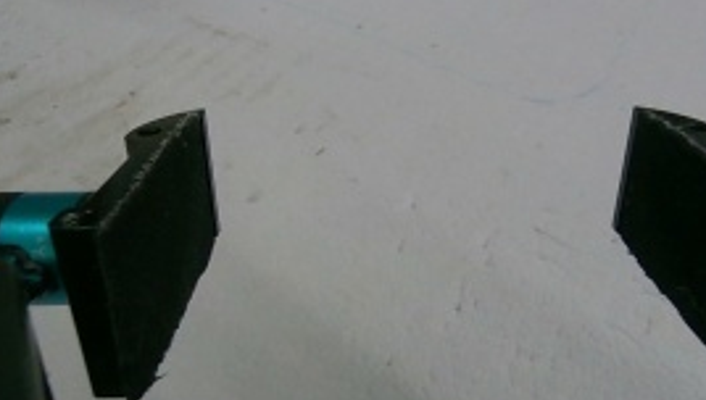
[request] What's the distance to pixel (667, 61) from the camera position? Reply in plain English.
[reply] The camera sees pixel (667, 61) at a depth of 26.2 centimetres.
[request] Along the viewing direction, how far away is pixel (462, 253)? Reply in plain English.
[reply] Pixel (462, 253) has a depth from the camera of 18.7 centimetres.
[request] Work out which of pixel (417, 159) and pixel (214, 3) is closer to the camera. Reply in plain English.
[reply] Looking at pixel (417, 159) and pixel (214, 3), the camera sits closer to pixel (417, 159).
[request] Judge whether pixel (528, 138) lies more than 14 centimetres away from the camera. Write 1 for yes and 0 for no.
[reply] 1
[request] Tell me how much more distant pixel (417, 72) is than pixel (30, 282). Reply in plain English.
[reply] Subtracting the depth of pixel (30, 282) from that of pixel (417, 72) gives 17.3 centimetres.
